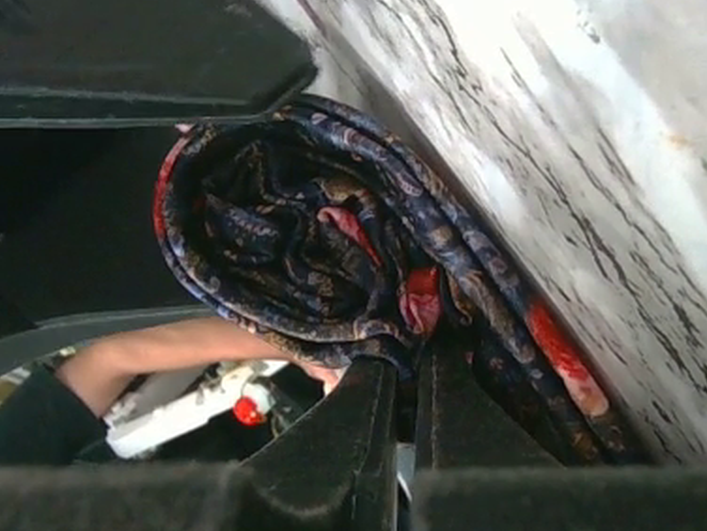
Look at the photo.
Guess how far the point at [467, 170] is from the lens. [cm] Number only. 10.6
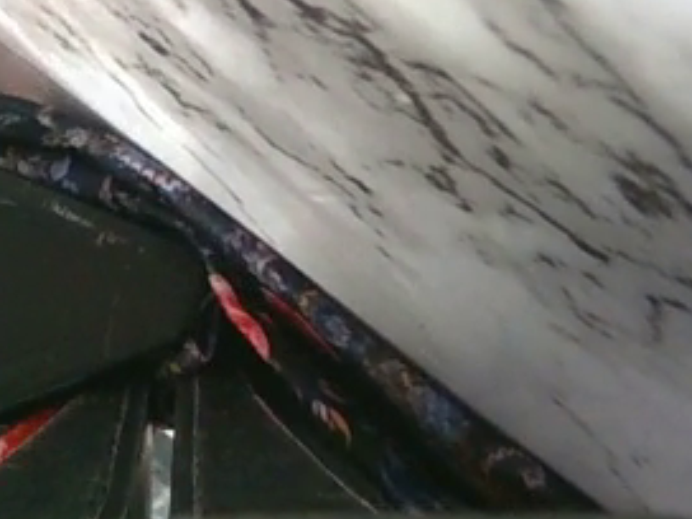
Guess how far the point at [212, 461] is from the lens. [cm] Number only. 9.0
